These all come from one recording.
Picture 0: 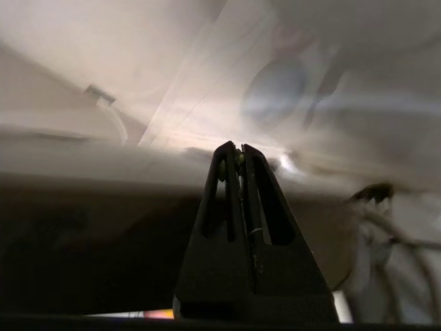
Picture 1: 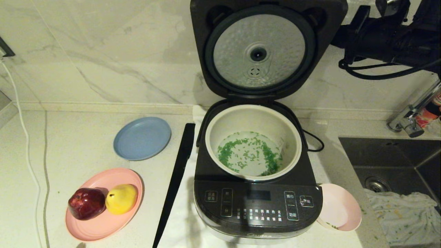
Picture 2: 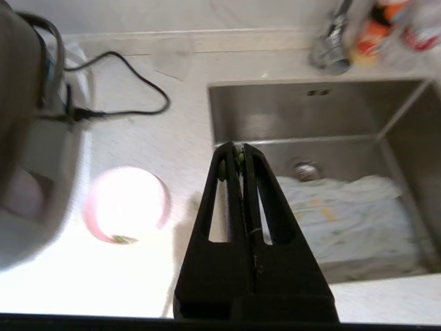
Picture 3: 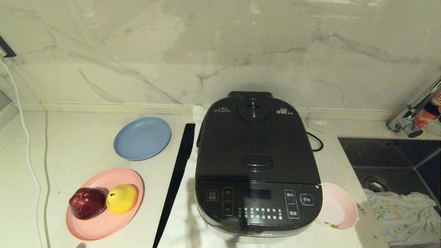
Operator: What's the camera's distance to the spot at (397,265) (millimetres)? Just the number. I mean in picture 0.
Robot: 389
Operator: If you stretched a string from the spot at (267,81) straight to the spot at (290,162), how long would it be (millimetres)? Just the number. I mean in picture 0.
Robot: 221
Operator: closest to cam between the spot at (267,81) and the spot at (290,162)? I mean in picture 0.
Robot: spot at (267,81)
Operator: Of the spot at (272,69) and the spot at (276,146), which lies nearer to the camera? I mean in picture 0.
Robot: spot at (272,69)
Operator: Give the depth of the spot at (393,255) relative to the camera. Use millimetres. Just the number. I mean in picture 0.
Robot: 399
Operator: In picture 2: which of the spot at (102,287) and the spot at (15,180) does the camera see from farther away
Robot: spot at (102,287)
